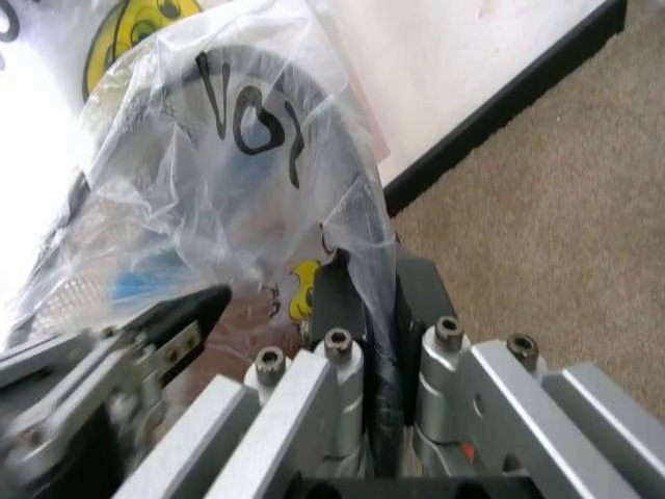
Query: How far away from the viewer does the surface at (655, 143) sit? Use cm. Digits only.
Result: 38.5
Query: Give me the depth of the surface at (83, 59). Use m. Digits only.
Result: 0.276
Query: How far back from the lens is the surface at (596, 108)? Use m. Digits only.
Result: 0.438
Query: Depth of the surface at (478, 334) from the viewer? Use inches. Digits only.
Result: 16.6
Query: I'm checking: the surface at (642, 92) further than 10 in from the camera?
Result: yes
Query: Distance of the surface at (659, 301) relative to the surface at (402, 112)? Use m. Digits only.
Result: 0.315
